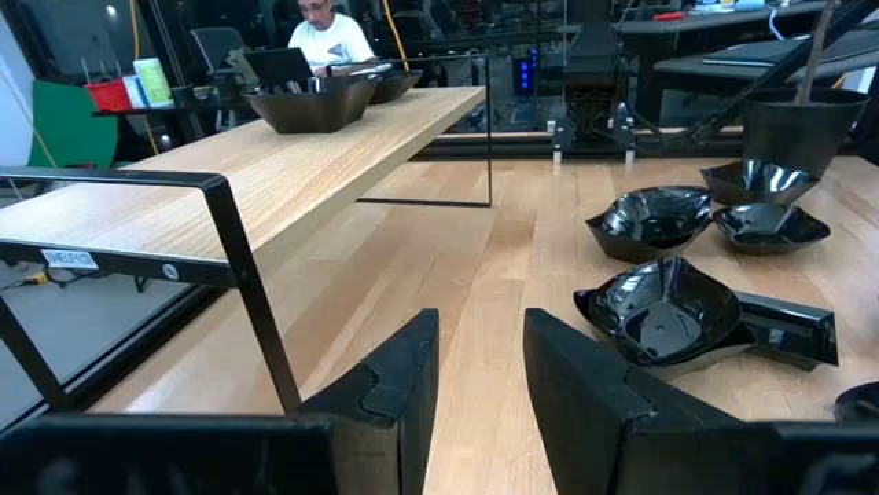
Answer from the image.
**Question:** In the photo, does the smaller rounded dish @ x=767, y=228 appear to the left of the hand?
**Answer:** no

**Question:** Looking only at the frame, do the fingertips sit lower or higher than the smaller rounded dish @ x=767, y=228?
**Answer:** lower

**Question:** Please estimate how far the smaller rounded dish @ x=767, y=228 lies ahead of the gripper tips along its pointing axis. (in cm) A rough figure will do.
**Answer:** 29 centimeters

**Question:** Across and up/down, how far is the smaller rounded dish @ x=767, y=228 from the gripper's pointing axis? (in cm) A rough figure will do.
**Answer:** right: 28 centimeters / down: 6 centimeters

